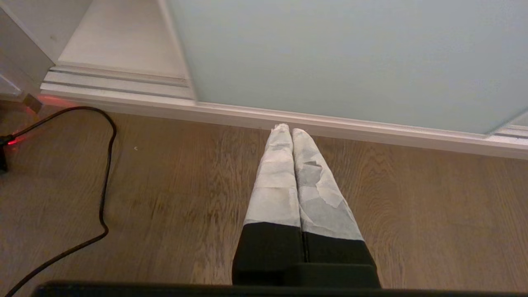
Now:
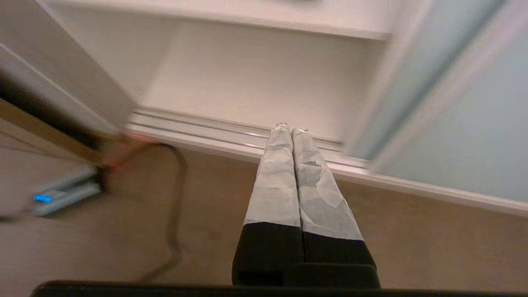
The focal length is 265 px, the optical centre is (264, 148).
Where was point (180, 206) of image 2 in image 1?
[109, 177]
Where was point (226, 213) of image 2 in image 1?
[169, 181]
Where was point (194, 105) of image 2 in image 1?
[125, 58]
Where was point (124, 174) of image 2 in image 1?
[33, 145]
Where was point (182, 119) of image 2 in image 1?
[110, 73]
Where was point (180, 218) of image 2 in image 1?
[110, 192]
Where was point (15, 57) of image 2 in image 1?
out of view
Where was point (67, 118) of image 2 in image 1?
out of view
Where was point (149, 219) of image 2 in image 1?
[67, 196]
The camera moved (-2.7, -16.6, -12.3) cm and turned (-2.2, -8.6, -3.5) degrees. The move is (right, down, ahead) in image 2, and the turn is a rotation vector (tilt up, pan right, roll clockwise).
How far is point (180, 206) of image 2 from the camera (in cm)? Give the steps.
Match in image 1: (109, 177)
Lens distortion: small
Without the rotation = (109, 177) rotated by (2.2, 8.6, 3.5) degrees = (158, 157)
Disparity in y = 157 - 206 = -49 px
Pixels from centre = 157 - 148 = 9 px
Depth = (focal length * move down - pixels from centre * move ahead) / disparity = (265 * (-16.6) - 9 * (-12.3)) / (-49) = (-4399 - (-110.7)) / (-49) = -4288.3 / (-49) = 87.5 cm
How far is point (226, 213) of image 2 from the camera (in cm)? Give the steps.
Match in image 1: (169, 181)
Lens distortion: small
Without the rotation = (169, 181) rotated by (2.2, 8.6, 3.5) degrees = (211, 165)
Disparity in y = 165 - 213 = -48 px
Pixels from centre = 165 - 148 = 17 px
Depth = (focal length * move down - pixels from centre * move ahead) / disparity = (265 * (-16.6) - 17 * (-12.3)) / (-48) = (-4399 - (-209.1)) / (-48) = -4189.9 / (-48) = 87.3 cm
